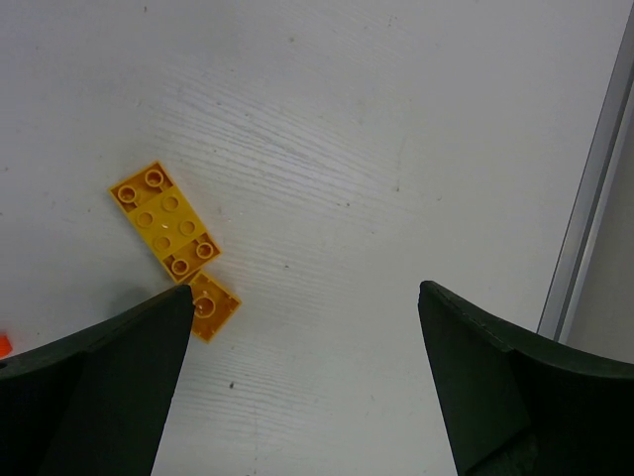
Comparing the spot at (x=35, y=163) and the spot at (x=542, y=44), the more distant object is the spot at (x=542, y=44).
Along the camera's viewing axis, the spot at (x=404, y=121) is 11.2 inches out.
Between the spot at (x=75, y=259) and the spot at (x=431, y=160), the one that lies farther from the camera is the spot at (x=431, y=160).
The spot at (x=209, y=433) has a depth from the camera of 9.9 inches.
By my estimate, the spot at (x=459, y=86) is 11.7 inches from the camera.
The straight-line distance between the spot at (x=404, y=121) and the spot at (x=75, y=259) is 9.1 inches.
